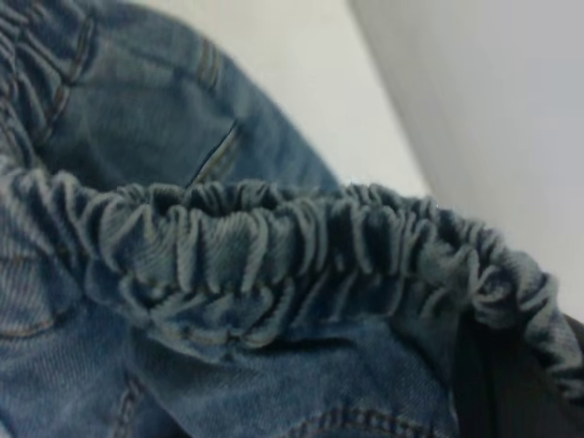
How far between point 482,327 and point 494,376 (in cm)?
1.7

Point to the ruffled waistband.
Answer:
(274, 246)

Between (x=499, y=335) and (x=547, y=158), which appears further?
(x=547, y=158)

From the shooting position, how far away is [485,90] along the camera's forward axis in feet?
1.409

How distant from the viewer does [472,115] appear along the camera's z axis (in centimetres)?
44.0

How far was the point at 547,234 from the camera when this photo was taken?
50.6 cm

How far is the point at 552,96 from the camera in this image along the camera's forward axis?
0.431 metres

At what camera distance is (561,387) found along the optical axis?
0.096m

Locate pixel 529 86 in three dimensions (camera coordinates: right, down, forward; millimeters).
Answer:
(175, -106, 428)

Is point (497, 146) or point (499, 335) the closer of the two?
point (499, 335)

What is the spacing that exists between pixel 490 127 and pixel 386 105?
0.087m

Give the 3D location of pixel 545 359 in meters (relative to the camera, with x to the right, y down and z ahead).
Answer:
(0.045, 0.025, 0.104)

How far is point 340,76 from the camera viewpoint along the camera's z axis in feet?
1.270

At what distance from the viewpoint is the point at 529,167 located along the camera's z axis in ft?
1.524

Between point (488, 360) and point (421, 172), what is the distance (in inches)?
15.09

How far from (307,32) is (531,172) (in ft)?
0.755

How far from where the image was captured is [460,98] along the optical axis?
43.3 centimetres
